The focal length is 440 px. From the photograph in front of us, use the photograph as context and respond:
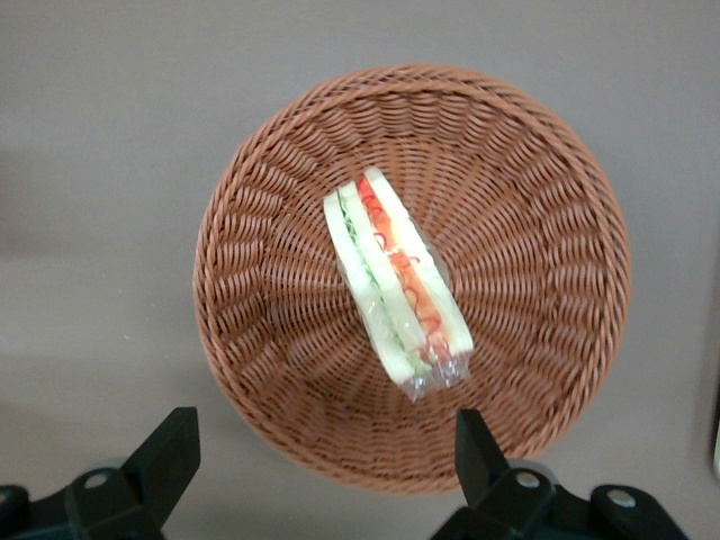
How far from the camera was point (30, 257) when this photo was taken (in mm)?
347

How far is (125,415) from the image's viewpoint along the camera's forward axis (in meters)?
0.363

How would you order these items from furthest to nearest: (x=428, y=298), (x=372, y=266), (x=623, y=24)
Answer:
1. (x=623, y=24)
2. (x=372, y=266)
3. (x=428, y=298)

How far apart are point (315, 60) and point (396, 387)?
0.258 meters

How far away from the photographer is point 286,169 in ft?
1.001

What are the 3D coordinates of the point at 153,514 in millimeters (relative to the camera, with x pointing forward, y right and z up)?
(115, -55, -63)

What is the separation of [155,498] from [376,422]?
9.70 inches

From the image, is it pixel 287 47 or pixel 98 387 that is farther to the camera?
pixel 98 387

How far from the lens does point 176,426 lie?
13.1cm

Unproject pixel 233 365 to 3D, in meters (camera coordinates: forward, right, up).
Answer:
(0.307, -0.091, -0.063)

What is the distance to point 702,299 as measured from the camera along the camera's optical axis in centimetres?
34.3

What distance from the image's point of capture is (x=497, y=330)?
1.100 ft

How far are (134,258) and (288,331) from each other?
0.137m

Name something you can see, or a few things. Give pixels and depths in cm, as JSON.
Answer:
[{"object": "sandwich", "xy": [396, 282], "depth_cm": 24.2}, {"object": "basket", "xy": [538, 214], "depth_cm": 32.1}]

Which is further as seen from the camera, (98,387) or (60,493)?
(98,387)

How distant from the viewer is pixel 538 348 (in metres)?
0.330

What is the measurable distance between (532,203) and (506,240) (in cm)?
3.3

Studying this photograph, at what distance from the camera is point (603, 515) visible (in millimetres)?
91
